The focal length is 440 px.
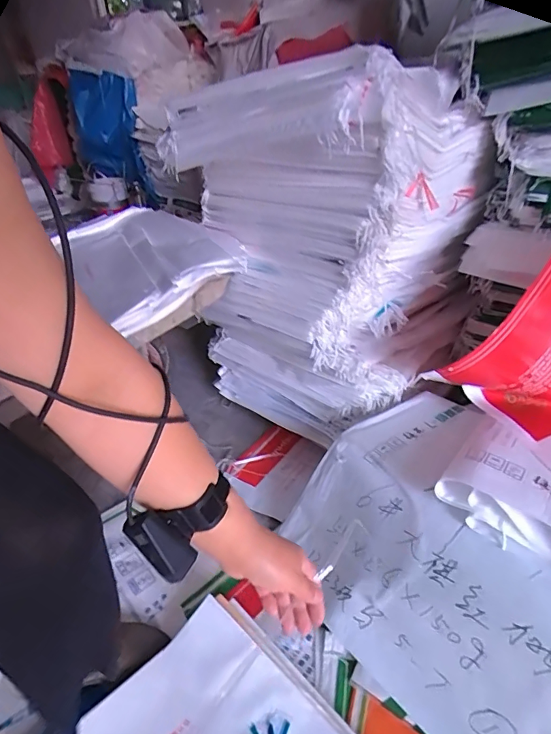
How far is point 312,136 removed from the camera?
0.82m

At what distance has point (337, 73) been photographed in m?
0.75

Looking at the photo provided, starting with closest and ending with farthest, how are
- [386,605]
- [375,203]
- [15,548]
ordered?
1. [15,548]
2. [386,605]
3. [375,203]

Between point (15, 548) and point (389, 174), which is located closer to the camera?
point (15, 548)

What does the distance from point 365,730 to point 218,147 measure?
1167 mm

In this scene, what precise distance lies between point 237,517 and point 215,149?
2.962ft

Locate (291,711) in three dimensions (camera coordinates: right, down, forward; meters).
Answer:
(0.024, 0.514, 0.662)

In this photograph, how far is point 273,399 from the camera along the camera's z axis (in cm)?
126.0

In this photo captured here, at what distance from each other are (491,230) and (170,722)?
1.21 meters

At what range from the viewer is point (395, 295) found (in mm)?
1027

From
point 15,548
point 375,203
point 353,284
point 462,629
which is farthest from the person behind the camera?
point 353,284

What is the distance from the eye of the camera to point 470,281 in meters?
1.12

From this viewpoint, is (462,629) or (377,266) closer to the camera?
(462,629)

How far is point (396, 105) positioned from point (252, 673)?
96.7 centimetres

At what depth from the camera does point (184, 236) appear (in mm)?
1103

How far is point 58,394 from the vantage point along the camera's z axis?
33.2 cm

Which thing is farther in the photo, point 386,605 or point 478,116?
point 478,116

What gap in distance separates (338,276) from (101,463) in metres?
0.68

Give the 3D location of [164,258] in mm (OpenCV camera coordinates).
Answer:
(-253, -248, 1015)

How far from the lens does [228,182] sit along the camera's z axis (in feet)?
3.75

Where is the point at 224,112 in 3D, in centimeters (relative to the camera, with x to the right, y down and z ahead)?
(-11.6, -58.5, 101.9)

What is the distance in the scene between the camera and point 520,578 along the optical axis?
2.148 ft

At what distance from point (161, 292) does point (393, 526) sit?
0.61m
